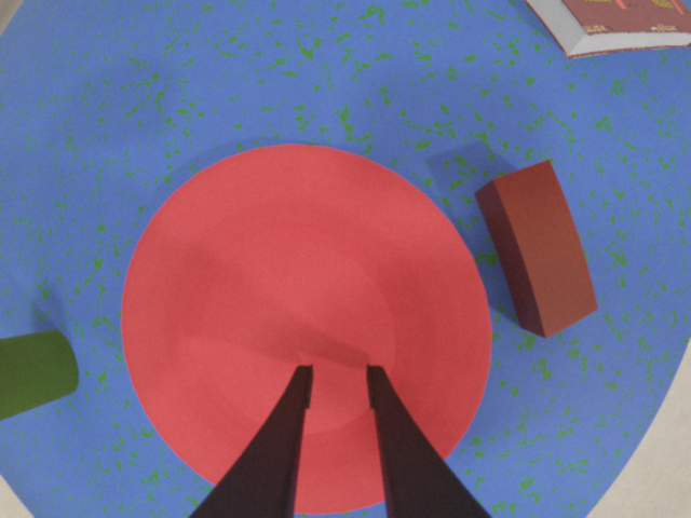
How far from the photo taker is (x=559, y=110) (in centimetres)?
11.6

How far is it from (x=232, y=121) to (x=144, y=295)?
3.31 inches

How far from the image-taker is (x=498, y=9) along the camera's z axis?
0.390 feet

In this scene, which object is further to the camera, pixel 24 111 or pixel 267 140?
pixel 24 111

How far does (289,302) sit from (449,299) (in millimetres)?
59

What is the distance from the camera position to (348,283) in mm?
118

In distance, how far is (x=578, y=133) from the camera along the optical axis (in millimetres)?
115

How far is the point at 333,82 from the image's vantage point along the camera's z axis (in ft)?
0.411

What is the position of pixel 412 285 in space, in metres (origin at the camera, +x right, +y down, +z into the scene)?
(0.024, 0.009, 0.110)

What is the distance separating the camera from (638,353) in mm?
108

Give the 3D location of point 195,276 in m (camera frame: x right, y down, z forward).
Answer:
(-0.060, 0.007, 0.120)

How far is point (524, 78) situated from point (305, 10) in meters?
0.112

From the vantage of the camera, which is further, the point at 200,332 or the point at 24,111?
the point at 24,111

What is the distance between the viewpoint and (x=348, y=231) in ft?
0.375

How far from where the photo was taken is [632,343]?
0.358 feet

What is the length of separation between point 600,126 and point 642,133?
3.5 centimetres

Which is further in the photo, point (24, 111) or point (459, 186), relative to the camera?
point (24, 111)
